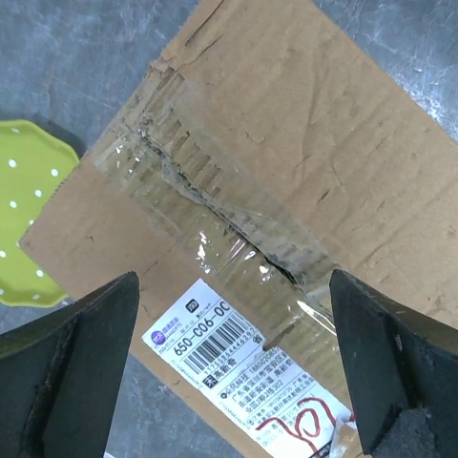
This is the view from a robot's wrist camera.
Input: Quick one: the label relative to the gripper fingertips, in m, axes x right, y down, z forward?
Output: (-0.016, 0.037, 0.045)
